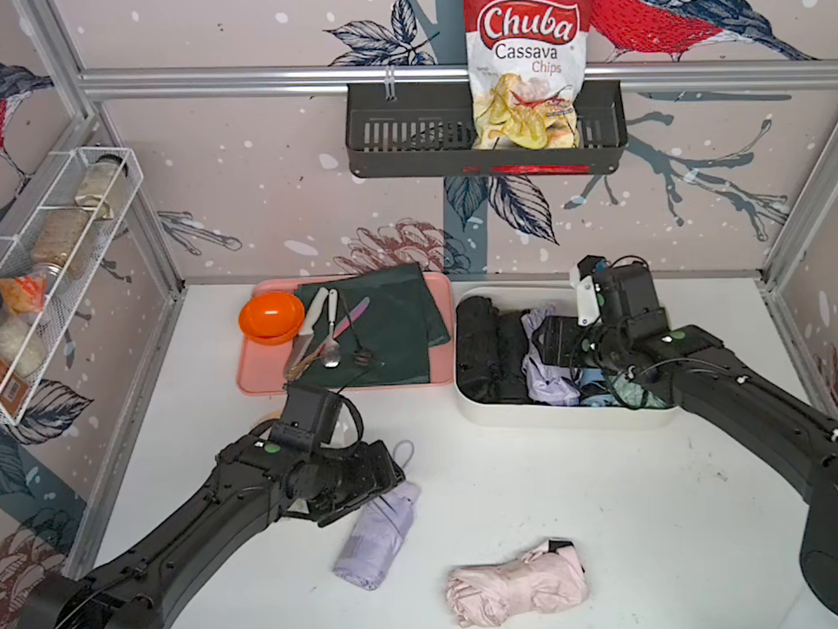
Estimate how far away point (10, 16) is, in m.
0.842
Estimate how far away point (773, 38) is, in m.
0.943
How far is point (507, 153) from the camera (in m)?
0.891
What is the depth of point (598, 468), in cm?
97.4
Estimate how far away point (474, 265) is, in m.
1.259
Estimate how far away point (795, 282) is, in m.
1.240
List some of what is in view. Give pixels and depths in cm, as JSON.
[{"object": "black sleeved umbrella", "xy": [476, 317], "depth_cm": 104.0}, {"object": "dark green cloth napkin", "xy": [373, 330], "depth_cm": 114.7}, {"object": "white handled silver spoon", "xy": [330, 352], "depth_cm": 111.8}, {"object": "iridescent ornate butter knife", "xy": [306, 363], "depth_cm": 110.0}, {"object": "Chuba cassava chips bag", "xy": [527, 35], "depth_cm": 82.8}, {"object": "pink plastic tray", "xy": [283, 285], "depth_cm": 122.1}]
